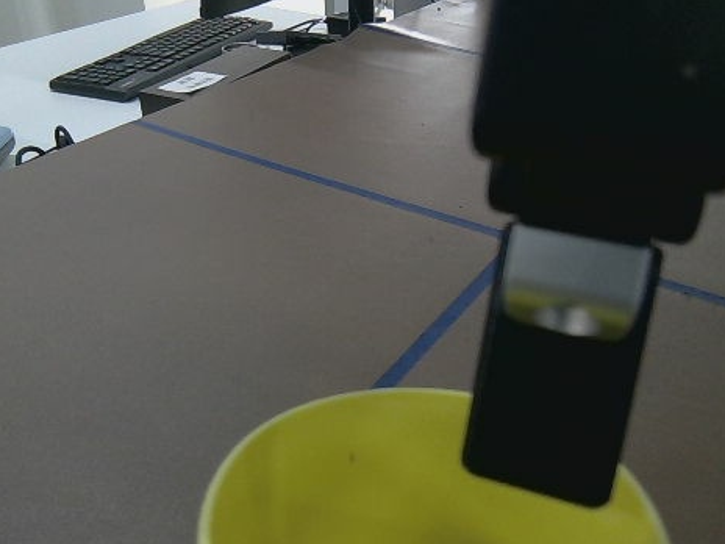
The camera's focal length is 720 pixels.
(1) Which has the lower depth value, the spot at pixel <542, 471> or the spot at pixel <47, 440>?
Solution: the spot at pixel <542, 471>
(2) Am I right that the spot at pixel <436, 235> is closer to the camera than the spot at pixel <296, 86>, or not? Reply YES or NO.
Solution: YES
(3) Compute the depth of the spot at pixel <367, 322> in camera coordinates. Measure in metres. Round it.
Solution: roughly 0.43 m
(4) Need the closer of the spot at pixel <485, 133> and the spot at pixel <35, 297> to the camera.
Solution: the spot at pixel <485, 133>
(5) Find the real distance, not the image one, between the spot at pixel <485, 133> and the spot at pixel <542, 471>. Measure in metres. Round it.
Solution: roughly 0.05 m
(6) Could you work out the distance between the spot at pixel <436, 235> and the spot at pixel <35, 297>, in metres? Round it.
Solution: roughly 0.27 m
